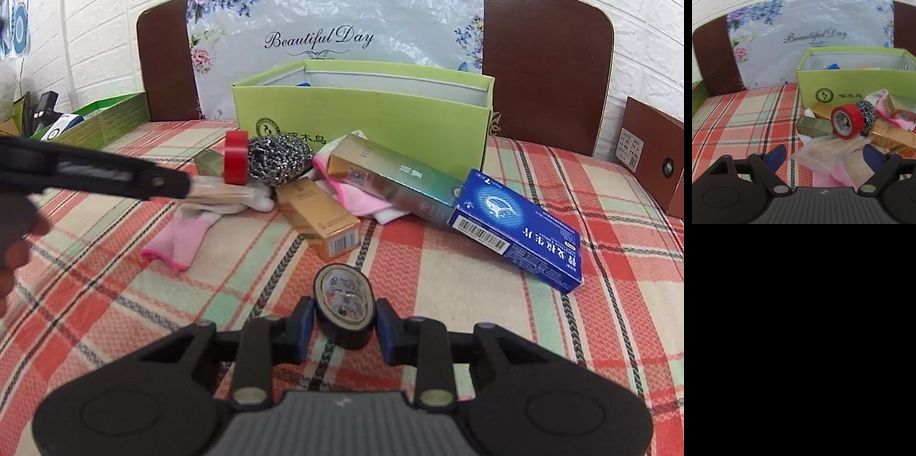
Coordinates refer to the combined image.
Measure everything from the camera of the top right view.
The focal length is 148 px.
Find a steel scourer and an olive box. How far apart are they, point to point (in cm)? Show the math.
Steel scourer: pixel (867, 113), depth ~ 21.3 cm
Olive box: pixel (814, 127), depth ~ 22.2 cm
Gap across the image ~ 8.2 cm
Depth gap = 22.2 - 21.3 = 0.9 cm
Distance = sqrt(gap across the image**2 + depth gap**2) = sqrt(8.2**2 + 0.9**2) = 8.2 cm
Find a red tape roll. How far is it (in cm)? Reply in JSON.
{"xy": [847, 122], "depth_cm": 20.0}
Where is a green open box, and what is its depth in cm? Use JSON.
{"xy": [864, 78], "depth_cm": 25.8}
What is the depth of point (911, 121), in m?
0.235
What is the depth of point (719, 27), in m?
0.301
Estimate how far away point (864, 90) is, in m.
0.274
